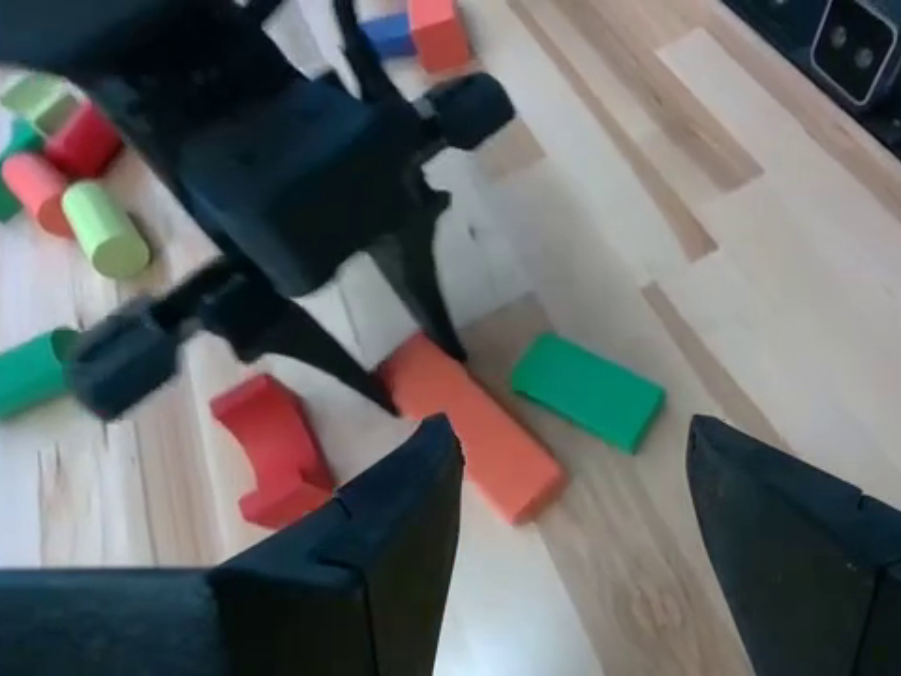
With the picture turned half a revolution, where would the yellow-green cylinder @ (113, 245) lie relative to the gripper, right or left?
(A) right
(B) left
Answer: A
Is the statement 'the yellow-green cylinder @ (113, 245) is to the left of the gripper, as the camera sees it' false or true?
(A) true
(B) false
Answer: A
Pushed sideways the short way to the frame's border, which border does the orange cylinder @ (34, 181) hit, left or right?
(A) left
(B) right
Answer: A
